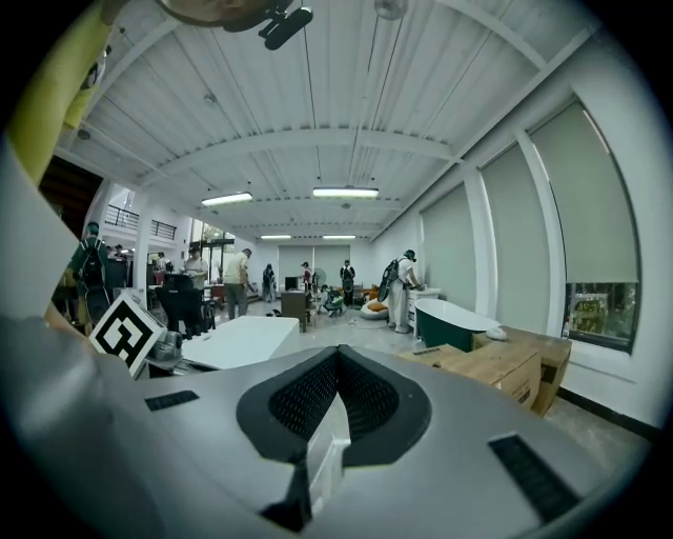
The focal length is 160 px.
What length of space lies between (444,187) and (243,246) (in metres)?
5.44

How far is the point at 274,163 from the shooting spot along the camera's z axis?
7.234 ft

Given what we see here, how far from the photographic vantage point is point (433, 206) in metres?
2.76

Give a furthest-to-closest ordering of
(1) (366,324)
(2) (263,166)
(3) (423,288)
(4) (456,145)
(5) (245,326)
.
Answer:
(1) (366,324) → (3) (423,288) → (2) (263,166) → (4) (456,145) → (5) (245,326)

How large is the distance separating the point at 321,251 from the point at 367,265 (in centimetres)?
159.6

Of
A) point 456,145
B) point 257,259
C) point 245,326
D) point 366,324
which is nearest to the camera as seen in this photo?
point 245,326

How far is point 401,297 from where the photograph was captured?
265.5 centimetres

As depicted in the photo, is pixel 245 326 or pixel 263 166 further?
pixel 263 166

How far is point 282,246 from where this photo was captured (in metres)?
4.76

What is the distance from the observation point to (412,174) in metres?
2.44

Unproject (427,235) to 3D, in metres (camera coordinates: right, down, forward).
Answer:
(1.889, -0.707, 3.030)

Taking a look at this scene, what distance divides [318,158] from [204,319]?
2544mm

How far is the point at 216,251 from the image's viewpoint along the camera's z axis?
14.657 feet

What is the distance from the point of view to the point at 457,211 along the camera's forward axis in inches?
83.12

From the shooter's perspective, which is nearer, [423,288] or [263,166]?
[263,166]

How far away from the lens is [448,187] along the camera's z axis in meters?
2.15

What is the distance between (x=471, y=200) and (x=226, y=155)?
337.8 cm

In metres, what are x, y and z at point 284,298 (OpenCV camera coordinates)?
(-0.950, 0.531, 2.771)

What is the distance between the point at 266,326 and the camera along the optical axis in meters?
1.40

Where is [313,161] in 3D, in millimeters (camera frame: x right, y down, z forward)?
(-368, -1707, 2235)

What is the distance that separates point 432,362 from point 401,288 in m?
1.86

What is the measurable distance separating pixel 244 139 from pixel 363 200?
2635 mm

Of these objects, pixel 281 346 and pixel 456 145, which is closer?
pixel 281 346
